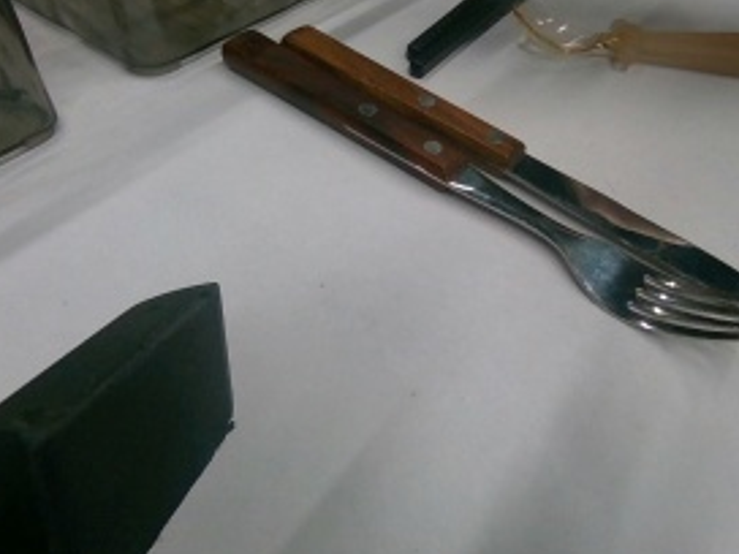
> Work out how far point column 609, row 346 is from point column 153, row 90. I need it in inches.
7
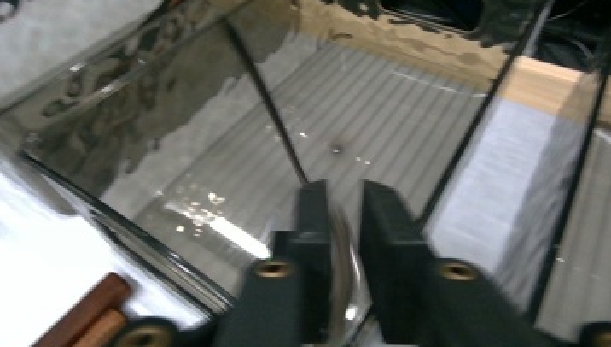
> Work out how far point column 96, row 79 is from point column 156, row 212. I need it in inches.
3
